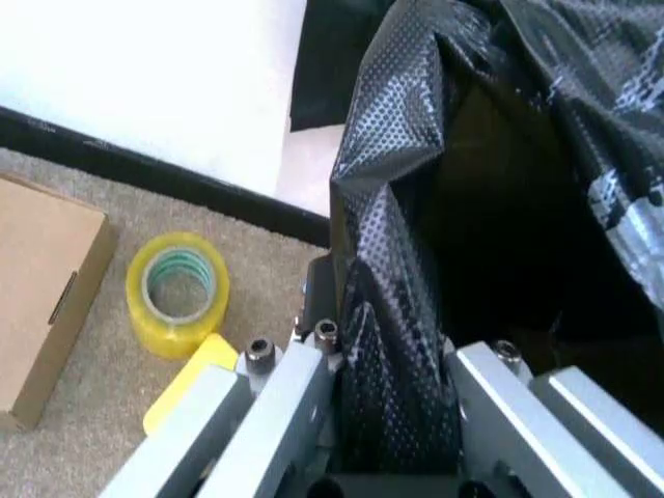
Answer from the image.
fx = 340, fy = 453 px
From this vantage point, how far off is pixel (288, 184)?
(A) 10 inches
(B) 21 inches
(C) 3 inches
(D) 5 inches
(B) 21 inches

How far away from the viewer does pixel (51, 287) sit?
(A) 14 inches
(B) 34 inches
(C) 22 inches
(A) 14 inches

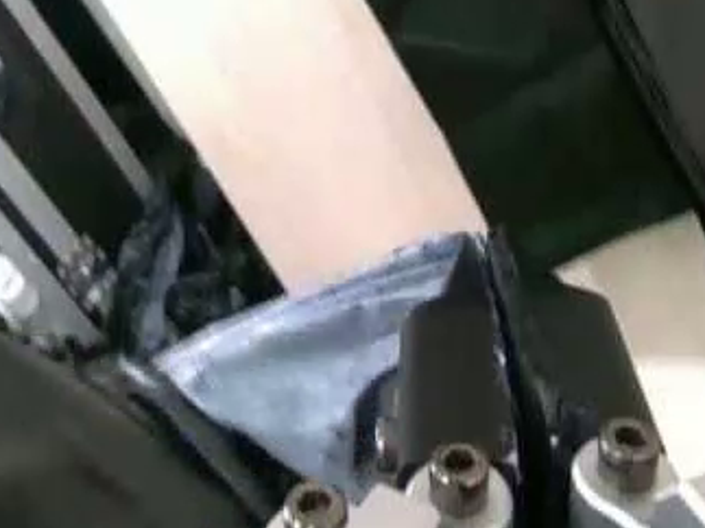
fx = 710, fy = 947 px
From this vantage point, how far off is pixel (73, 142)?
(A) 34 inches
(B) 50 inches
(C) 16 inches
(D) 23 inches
(B) 50 inches

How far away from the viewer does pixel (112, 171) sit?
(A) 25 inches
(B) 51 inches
(B) 51 inches

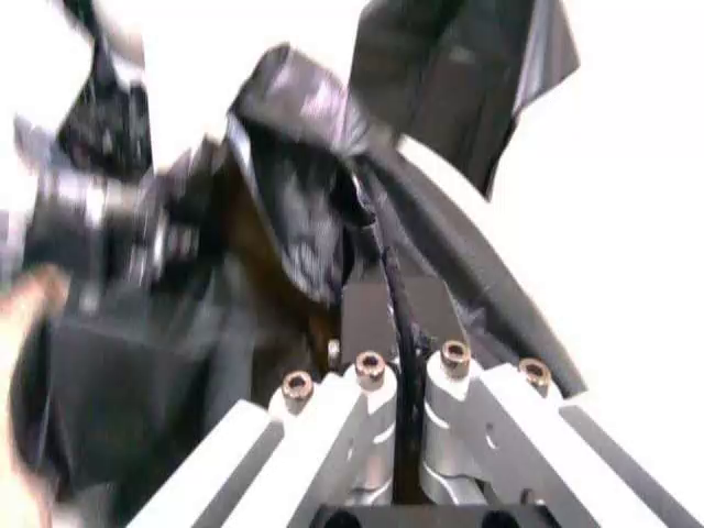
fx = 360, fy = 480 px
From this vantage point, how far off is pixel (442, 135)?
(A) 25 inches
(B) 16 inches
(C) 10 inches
(B) 16 inches

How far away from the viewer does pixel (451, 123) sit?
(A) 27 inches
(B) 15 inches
(B) 15 inches

